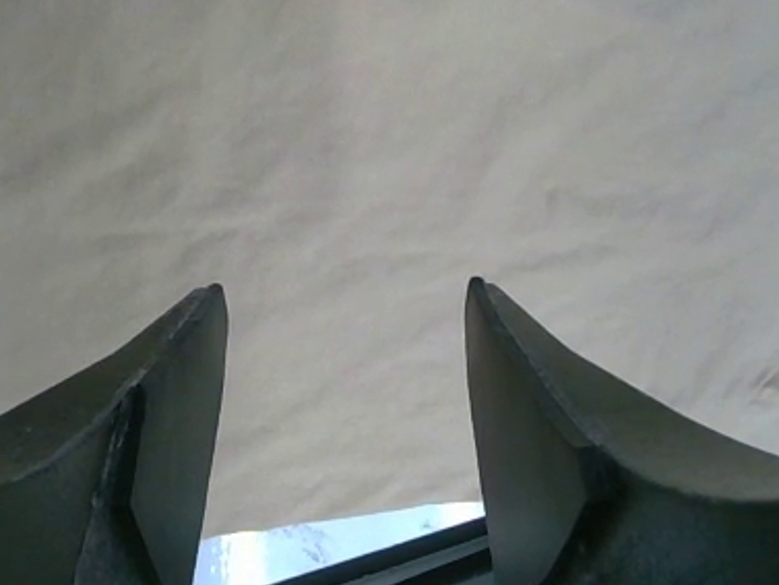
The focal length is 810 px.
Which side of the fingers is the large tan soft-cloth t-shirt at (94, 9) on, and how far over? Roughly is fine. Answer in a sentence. The left/right displacement of the large tan soft-cloth t-shirt relative to the tool tip is 0.07 meters to the left.
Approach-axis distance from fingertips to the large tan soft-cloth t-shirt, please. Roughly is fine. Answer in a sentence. The gripper's remaining advance to be level with the large tan soft-cloth t-shirt is 0.11 meters.
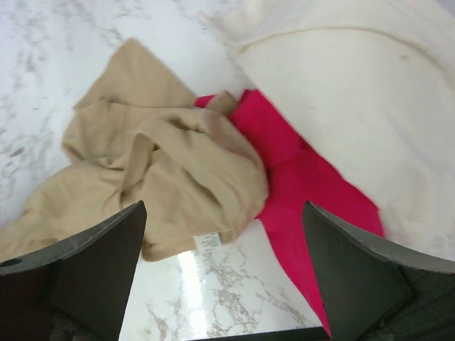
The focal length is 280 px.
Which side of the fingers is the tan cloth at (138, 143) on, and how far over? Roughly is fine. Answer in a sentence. The left/right displacement of the tan cloth relative to the tool tip is 0.09 meters to the left.
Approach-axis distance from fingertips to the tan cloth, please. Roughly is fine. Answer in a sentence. The gripper's remaining advance to be level with the tan cloth is 0.13 meters.
